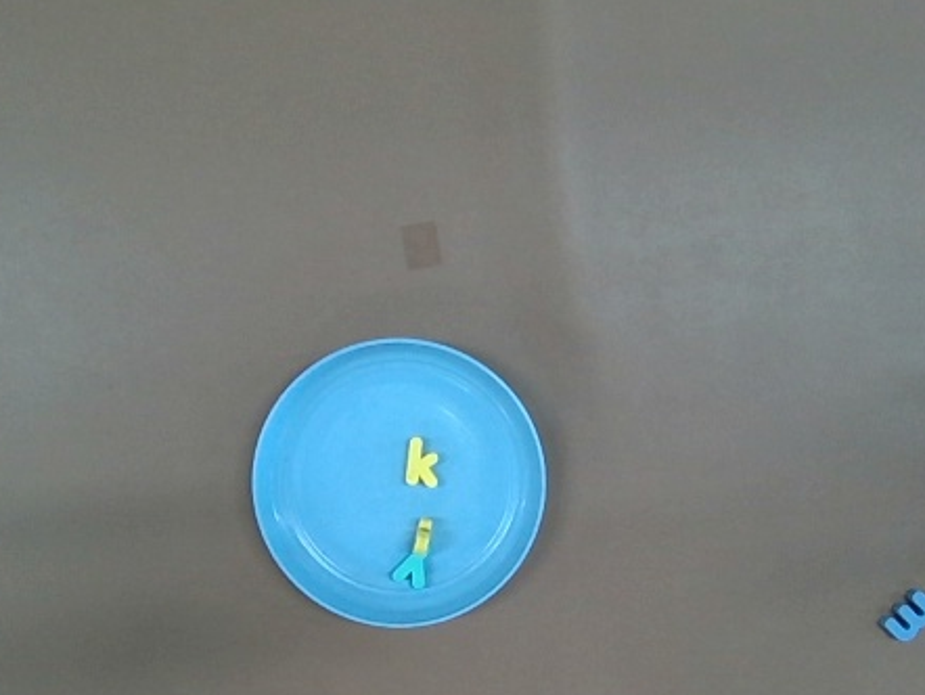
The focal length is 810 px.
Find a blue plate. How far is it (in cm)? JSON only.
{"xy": [337, 507], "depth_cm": 56.8}
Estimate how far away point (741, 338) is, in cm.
56.4
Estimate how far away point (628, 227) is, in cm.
55.4
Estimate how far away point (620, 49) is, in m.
0.541
